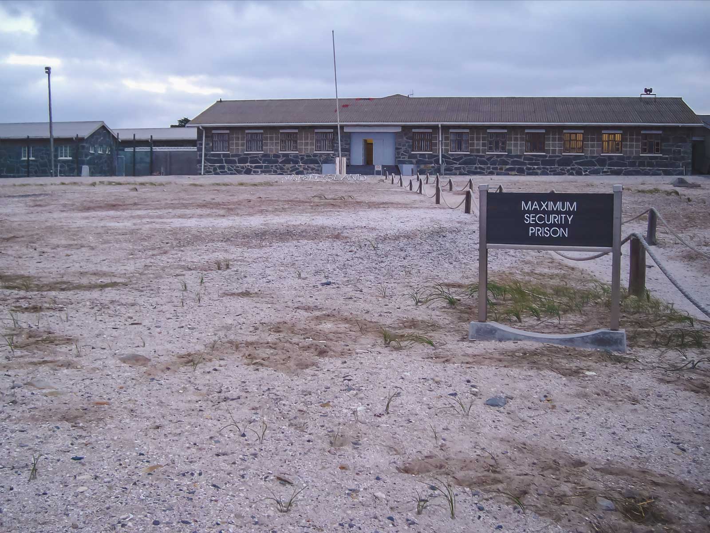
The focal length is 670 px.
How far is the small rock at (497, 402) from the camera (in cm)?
427.7
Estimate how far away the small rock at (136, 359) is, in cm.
482.8
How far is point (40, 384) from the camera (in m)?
4.27
